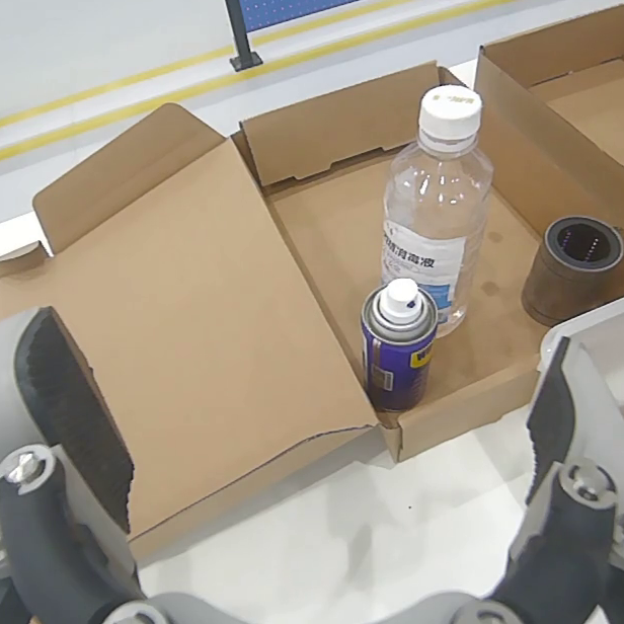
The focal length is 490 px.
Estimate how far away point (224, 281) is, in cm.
36.1
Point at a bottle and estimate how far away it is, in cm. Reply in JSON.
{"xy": [440, 180], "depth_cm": 26.3}
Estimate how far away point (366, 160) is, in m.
0.497
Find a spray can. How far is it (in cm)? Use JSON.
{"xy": [399, 317], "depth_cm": 26.5}
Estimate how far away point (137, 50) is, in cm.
210.6
